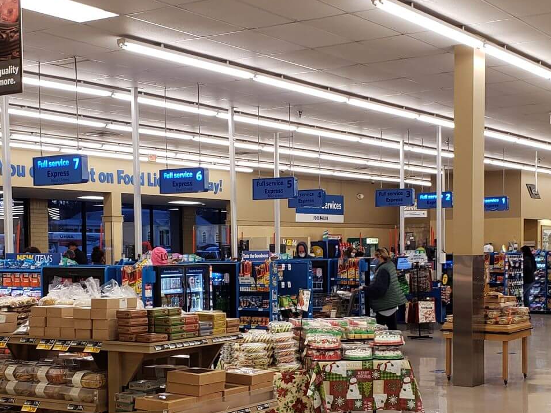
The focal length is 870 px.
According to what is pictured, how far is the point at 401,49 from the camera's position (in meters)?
10.9

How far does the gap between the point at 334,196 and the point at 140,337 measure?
24.6 m

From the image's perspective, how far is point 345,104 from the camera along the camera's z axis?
15.1 metres

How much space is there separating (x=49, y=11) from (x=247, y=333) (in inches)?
173

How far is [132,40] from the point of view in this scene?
10.3 meters

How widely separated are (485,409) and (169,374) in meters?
5.36

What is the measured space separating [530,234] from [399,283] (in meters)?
14.2

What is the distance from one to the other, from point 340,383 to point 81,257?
11.4 metres

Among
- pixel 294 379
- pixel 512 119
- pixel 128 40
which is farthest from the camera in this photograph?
pixel 512 119

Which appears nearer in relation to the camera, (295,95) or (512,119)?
(295,95)

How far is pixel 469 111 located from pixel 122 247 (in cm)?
1359

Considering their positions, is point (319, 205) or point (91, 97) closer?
point (91, 97)

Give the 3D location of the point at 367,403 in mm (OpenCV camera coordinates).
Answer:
(745, 1597, 6879)

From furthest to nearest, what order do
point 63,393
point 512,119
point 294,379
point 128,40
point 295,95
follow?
1. point 512,119
2. point 295,95
3. point 128,40
4. point 294,379
5. point 63,393

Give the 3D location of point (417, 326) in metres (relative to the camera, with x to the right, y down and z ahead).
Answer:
(2.69, 2.27, 16.23)

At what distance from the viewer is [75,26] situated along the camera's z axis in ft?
31.9

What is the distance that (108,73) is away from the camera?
12.3 metres

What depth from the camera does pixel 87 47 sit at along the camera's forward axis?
10.7 metres

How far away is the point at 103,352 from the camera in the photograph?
14.8 ft

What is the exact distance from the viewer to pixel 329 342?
7.05m

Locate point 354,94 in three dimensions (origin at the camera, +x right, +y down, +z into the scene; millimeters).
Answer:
(1285, -1791, 14235)

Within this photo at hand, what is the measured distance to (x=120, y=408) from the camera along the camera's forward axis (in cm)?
434

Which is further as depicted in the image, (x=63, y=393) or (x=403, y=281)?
(x=403, y=281)
